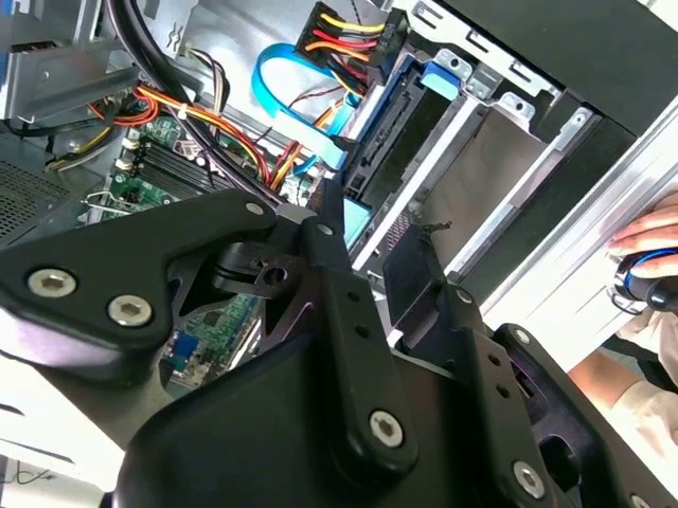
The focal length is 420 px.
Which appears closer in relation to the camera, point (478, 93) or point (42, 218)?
point (478, 93)

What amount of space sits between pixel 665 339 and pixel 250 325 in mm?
595

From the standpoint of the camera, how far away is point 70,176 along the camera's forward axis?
356 mm

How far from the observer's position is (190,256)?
0.086 metres

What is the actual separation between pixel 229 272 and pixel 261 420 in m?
0.046

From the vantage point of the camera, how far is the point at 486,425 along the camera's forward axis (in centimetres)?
7.4

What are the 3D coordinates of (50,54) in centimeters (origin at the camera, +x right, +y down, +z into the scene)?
(-14.2, -9.7, 20.5)

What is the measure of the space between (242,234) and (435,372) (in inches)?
2.12

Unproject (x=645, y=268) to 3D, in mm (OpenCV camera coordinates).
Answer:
(268, 15, 361)

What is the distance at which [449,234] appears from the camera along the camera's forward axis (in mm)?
291

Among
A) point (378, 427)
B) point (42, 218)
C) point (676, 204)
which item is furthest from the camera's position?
point (676, 204)

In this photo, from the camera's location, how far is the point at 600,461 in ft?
0.274

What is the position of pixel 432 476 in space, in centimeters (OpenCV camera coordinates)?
(1.5, 3.7, 6.7)

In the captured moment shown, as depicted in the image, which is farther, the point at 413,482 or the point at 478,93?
the point at 478,93

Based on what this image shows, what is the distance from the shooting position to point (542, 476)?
0.069m

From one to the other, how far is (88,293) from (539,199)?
0.607ft

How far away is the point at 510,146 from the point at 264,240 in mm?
205

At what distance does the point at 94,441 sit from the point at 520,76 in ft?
0.608

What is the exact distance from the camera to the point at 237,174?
0.292 m

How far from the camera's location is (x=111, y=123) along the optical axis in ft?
0.982

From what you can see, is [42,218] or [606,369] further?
[606,369]

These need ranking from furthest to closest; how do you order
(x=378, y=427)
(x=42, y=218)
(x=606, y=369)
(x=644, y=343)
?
(x=644, y=343)
(x=606, y=369)
(x=42, y=218)
(x=378, y=427)

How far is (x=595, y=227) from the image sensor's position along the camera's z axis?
387 mm
